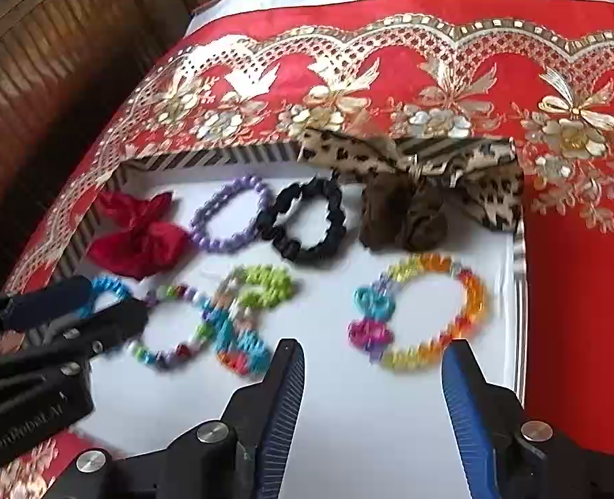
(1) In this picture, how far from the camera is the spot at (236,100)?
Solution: The camera is 42 centimetres from the spot at (236,100).
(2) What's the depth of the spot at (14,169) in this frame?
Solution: Depth: 49 centimetres.
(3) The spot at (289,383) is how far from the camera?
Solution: That's 11 centimetres.
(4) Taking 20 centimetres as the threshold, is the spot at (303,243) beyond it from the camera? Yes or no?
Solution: Yes.
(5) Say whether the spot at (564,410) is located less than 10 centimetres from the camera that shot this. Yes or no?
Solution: No.
